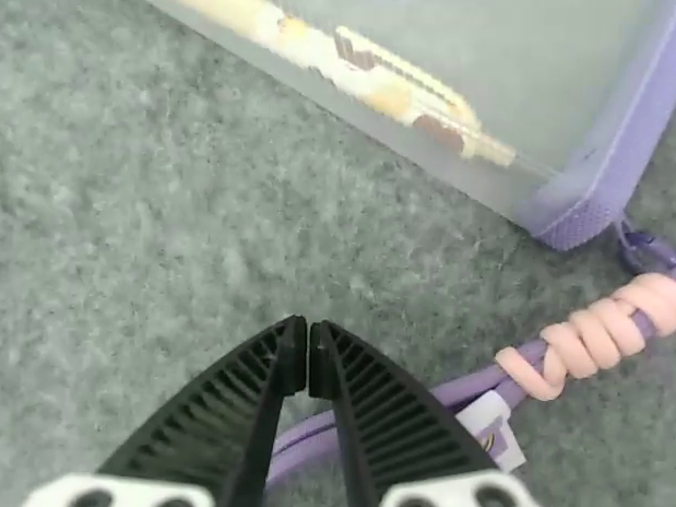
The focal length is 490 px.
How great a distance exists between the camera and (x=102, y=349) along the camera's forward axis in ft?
0.450

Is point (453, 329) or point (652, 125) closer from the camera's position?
point (652, 125)

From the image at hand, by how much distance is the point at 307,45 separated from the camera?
0.436ft

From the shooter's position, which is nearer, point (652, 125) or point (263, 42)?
point (652, 125)

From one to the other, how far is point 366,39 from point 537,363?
10.1cm

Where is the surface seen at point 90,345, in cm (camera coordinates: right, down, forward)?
(-6.8, 2.5, 13.7)

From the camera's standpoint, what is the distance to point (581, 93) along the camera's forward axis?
14.2cm

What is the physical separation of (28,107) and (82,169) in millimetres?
25

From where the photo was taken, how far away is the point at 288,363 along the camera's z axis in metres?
0.114

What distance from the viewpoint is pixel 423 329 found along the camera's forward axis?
13.6cm

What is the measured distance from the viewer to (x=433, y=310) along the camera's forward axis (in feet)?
0.447

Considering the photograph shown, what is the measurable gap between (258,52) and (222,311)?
7.6cm

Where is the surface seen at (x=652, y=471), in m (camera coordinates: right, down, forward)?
(0.085, 0.059, 0.131)

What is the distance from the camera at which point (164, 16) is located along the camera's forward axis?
14.7 cm

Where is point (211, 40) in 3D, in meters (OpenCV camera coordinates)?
(-0.037, -0.063, 0.146)

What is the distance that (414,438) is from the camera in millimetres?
88

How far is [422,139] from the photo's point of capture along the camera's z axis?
5.59 inches

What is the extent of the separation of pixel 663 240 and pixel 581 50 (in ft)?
0.197

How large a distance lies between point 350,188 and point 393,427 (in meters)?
0.071

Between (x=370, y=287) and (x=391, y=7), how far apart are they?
0.275ft
